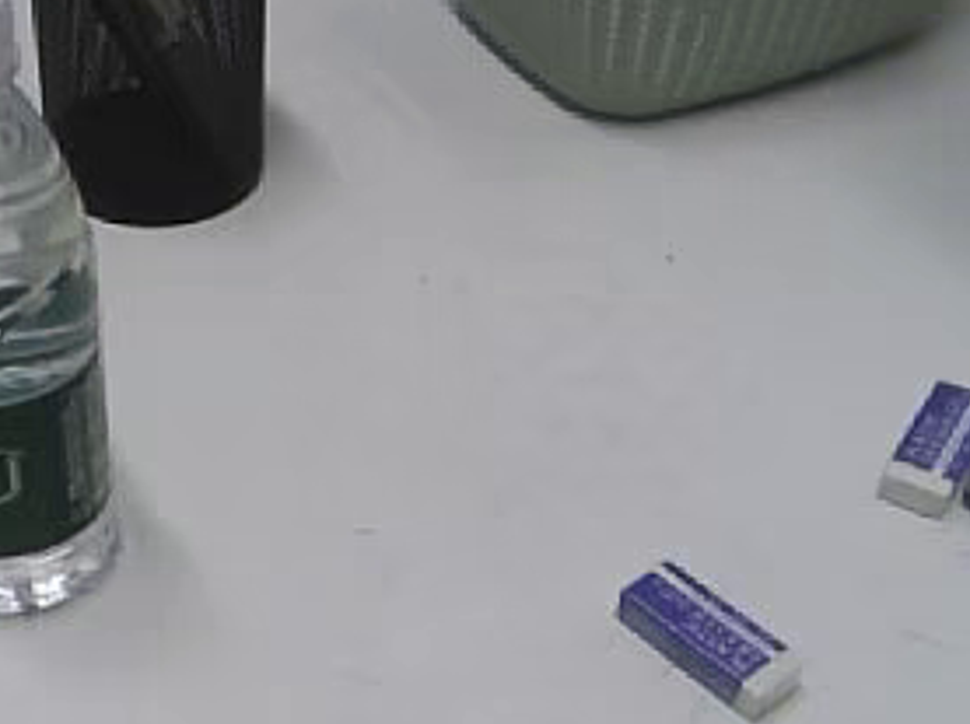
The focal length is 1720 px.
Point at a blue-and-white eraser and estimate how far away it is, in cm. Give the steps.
Position in the image: (670, 606)
Endpoints: (634, 582), (782, 693)
Size in the image = sqrt((782 - 634)^2 + (693 - 582)^2) = 185 px
Real size: about 4.9 cm
Depth = focal length * real size / size in the image = 1720 * 4.9 / 185 = 45.6 cm
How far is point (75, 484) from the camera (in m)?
0.451
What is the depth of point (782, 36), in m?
0.628
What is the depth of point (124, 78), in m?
0.560
